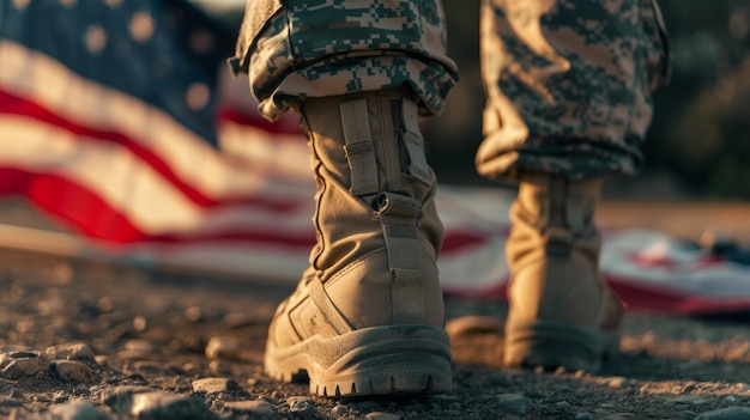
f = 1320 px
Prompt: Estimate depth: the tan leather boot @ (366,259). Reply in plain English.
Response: Around 948 millimeters.

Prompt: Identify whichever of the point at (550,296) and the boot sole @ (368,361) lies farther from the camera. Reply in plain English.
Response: It's the point at (550,296).

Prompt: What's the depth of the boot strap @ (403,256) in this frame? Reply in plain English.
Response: About 945 millimeters.

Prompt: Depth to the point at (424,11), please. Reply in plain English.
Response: I'd say 961 millimeters.

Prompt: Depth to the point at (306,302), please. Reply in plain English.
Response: It's 993 millimeters away.

